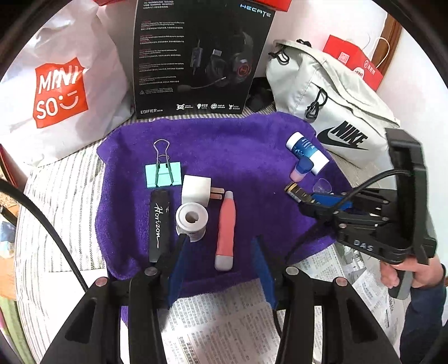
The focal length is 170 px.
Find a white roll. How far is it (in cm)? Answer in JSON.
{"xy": [192, 216], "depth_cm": 15.6}
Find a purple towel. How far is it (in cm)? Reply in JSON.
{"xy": [245, 156], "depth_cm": 24.8}
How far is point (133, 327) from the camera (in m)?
0.042
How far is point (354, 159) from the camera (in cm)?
31.8
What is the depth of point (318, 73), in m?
0.217
